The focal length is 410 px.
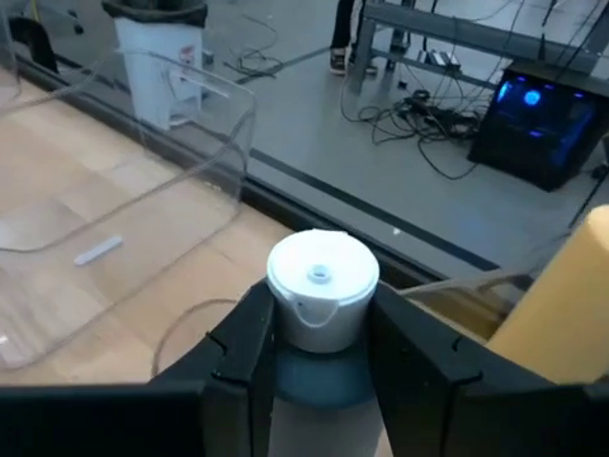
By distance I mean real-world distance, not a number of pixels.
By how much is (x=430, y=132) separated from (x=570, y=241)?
2354mm

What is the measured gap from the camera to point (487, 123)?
6.905 ft

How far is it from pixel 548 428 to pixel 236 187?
13.10 inches

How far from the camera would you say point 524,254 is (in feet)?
5.51

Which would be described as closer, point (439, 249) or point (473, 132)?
point (439, 249)

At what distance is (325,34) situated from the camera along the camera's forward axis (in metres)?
3.59

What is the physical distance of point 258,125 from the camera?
89.49 inches

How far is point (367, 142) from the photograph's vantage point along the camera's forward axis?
88.36 inches

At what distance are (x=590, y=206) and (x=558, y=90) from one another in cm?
55.8

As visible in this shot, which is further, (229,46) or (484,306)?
(229,46)

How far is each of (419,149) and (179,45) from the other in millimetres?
1323

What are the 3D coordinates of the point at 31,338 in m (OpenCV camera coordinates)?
(-0.181, 0.072, 0.257)

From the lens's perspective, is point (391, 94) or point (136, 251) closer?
point (136, 251)

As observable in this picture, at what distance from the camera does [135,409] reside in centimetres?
3.4

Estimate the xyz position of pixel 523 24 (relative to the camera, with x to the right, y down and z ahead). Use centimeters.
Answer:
(112.2, -104.9, 217.3)

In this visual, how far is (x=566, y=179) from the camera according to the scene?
2043 millimetres

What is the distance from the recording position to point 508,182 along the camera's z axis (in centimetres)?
208.3
